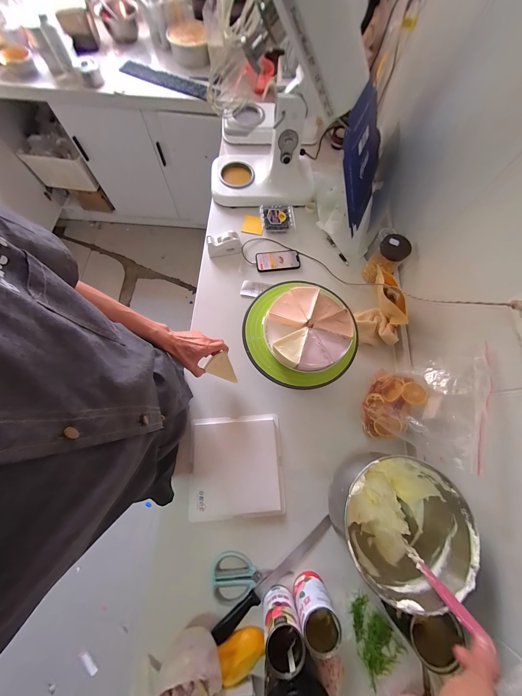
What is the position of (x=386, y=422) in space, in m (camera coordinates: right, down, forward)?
(0.310, 0.185, 0.575)

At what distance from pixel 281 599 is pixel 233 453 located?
0.310m

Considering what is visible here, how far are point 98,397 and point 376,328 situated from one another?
0.702 metres

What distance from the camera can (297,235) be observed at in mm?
816

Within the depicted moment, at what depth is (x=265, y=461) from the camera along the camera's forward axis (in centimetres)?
61.5

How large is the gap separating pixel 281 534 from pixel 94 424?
560 mm

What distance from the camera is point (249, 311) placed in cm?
61.7

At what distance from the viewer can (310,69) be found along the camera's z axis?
566 mm

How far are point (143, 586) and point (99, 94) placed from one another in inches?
73.64

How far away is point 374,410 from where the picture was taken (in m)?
0.586

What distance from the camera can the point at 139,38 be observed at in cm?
116.0

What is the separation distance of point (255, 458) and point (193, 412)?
21.0cm

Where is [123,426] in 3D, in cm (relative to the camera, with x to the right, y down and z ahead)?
(-15.3, 8.7, 25.8)

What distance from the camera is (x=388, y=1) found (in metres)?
0.872

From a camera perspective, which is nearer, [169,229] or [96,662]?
[96,662]

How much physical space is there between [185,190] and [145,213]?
38.0 centimetres

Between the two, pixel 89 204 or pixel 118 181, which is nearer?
pixel 118 181

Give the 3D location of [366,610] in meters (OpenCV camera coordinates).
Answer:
(0.233, 0.579, 0.514)

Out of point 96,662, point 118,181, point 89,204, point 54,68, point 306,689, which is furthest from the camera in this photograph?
point 89,204

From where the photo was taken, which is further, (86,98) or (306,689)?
(86,98)

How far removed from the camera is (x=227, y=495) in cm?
58.5

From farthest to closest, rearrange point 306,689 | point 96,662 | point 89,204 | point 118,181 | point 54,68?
point 89,204, point 118,181, point 54,68, point 96,662, point 306,689

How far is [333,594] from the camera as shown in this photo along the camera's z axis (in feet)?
1.786
